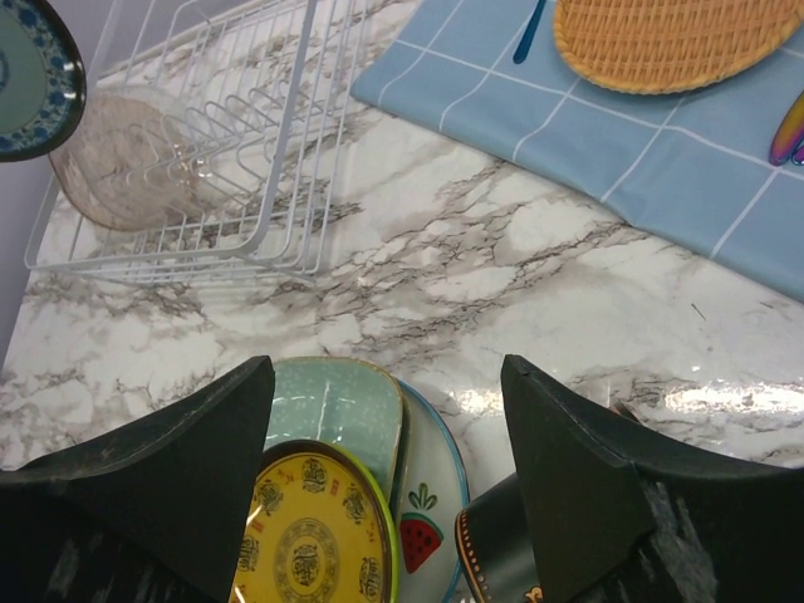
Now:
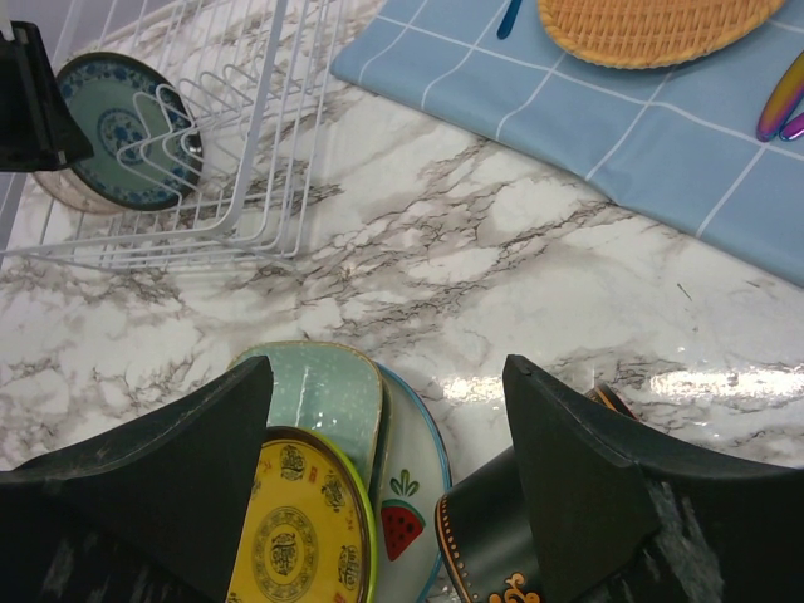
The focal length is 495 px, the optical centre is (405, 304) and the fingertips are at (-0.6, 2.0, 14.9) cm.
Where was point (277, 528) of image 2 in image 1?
[298, 539]
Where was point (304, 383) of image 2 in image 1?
[325, 398]
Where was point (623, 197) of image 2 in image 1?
[638, 219]
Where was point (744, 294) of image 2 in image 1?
[758, 315]
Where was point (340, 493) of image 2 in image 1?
[362, 505]
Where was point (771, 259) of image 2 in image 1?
[784, 280]
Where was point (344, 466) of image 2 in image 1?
[366, 479]
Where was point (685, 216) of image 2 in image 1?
[699, 238]
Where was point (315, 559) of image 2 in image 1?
[337, 571]
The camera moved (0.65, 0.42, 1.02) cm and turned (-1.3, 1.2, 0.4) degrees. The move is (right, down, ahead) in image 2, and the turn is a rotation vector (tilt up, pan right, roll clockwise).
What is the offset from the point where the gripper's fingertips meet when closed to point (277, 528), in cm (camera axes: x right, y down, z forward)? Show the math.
Match in image 1: (298, 539)
Lens distortion: small, but there's too little parallax to triangulate reliably
Depth by eye ≈ 31.3 cm
Right of the camera ≈ -8.2 cm
Down from the camera ≈ 14.3 cm
Offset = (right, down, depth) - fingertips = (-8.2, 14.3, 31.3) - (-0.6, 2.0, 14.9) = (-7.6, 12.3, 16.4) cm
If I closed now, would that point be between the fingertips? no
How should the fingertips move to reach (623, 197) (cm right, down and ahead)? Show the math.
Match in image 1: (638, 219)
Lens distortion: small, but there's too little parallax to triangulate reliably
Depth by eye ≈ 33.6 cm
Right of the camera ≈ 15.0 cm
Down from the camera ≈ -7.3 cm
Offset = (right, down, depth) - fingertips = (15.0, -7.3, 33.6) - (-0.6, 2.0, 14.9) = (15.6, -9.3, 18.7) cm
If I closed now, would that point be between the fingertips? no
